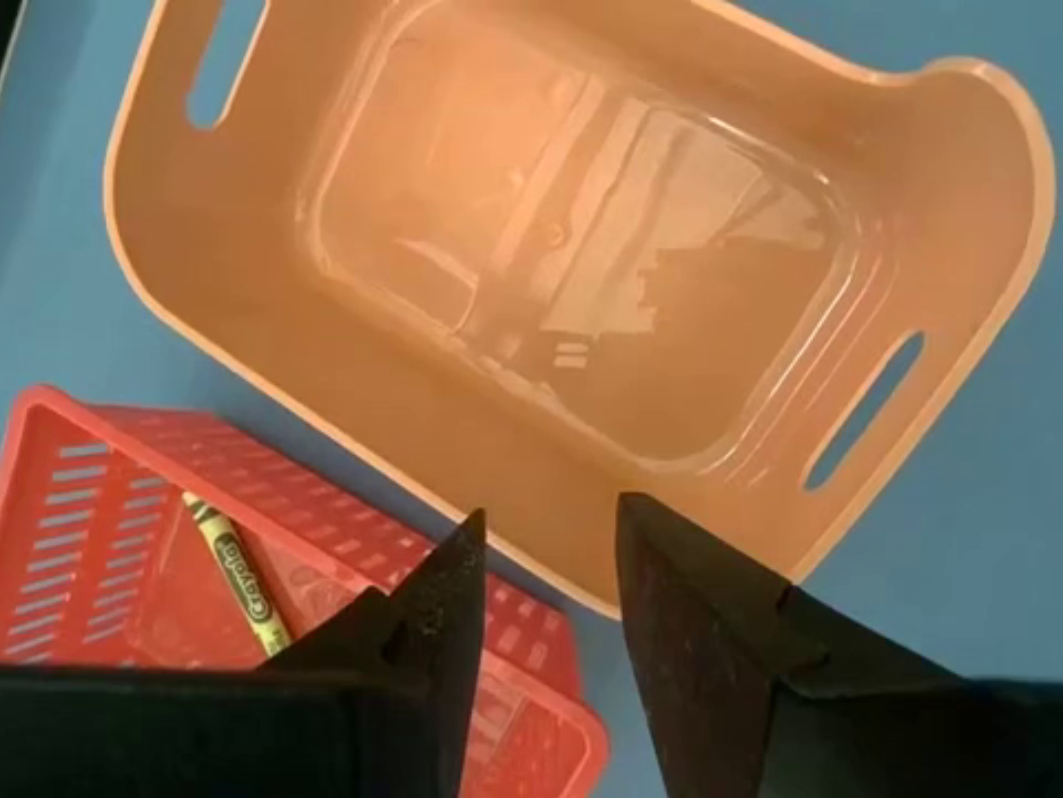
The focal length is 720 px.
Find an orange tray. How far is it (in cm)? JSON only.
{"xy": [594, 289], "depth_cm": 17.8}
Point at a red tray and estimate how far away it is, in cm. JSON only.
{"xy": [107, 533], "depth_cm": 21.2}
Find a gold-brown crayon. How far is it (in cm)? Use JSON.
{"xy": [233, 579], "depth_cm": 21.9}
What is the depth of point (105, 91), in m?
0.217
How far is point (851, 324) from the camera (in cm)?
15.9
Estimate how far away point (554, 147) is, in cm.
17.6
